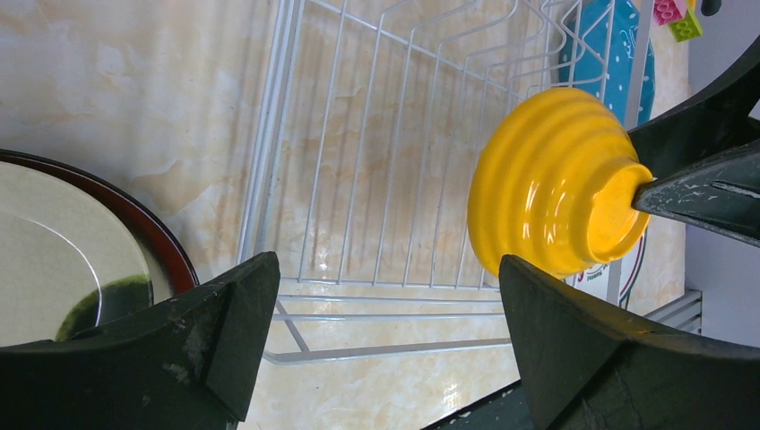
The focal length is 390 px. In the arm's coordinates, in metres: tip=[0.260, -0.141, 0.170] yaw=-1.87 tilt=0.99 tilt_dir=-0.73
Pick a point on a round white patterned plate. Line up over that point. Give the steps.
Round white patterned plate: at (70, 250)
Where the gripper would land: (270, 241)
Gap right in the picture ≈ -0.113 m
Gap up in the picture ≈ 0.000 m
Picture right, in the arm's axes = (cos(yaw), sin(yaw)) = (cos(-1.87), sin(-1.87)) = (-0.295, -0.956)
Picture up, in the arm's axes = (-sin(yaw), cos(yaw)) = (0.956, -0.295)
Move = gap right · picture right + gap up · picture up = -0.113 · (-0.295, -0.956) + 0.000 · (0.956, -0.295) = (0.033, 0.108) m
Target = tip + move = (0.260, -0.141) + (0.033, 0.108) = (0.293, -0.033) m
Length of the move = √(0.033² + 0.108²) = 0.113 m
Lined up before moving (within 0.02 m)? 0.113 ≥ 0.02, so no
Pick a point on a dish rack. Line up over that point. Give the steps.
Dish rack: at (400, 76)
Where the gripper would land: (270, 241)
Gap right in the picture ≈ 0.108 m
Gap up in the picture ≈ 0.139 m
Picture right, in the arm's axes = (cos(yaw), sin(yaw)) = (cos(-1.87), sin(-1.87)) = (-0.295, -0.956)
Picture up, in the arm's axes = (-sin(yaw), cos(yaw)) = (0.956, -0.295)
Move = gap right · picture right + gap up · picture up = 0.108 · (-0.295, -0.956) + 0.139 · (0.956, -0.295) = (0.101, -0.144) m
Target = tip + move = (0.260, -0.141) + (0.101, -0.144) = (0.361, -0.285) m
Length of the move = √(0.101² + (-0.144)²) = 0.176 m
Lined up before moving (within 0.02 m)? 0.176 ≥ 0.02, so no
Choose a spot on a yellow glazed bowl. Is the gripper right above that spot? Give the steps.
Yellow glazed bowl: at (560, 174)
Where the gripper would land: (270, 241)
Gap right in the picture ≈ 0.099 m
Gap up in the picture ≈ 0.041 m
Picture right, in the arm's axes = (cos(yaw), sin(yaw)) = (cos(-1.87), sin(-1.87)) = (-0.295, -0.956)
Picture up, in the arm's axes = (-sin(yaw), cos(yaw)) = (0.956, -0.295)
Move = gap right · picture right + gap up · picture up = 0.099 · (-0.295, -0.956) + 0.041 · (0.956, -0.295) = (0.010, -0.107) m
Target = tip + move = (0.260, -0.141) + (0.010, -0.107) = (0.270, -0.248) m
Length of the move = √(0.010² + (-0.107)²) = 0.107 m
Lined up (within 0.02 m)? 0.107 ≥ 0.02, so no
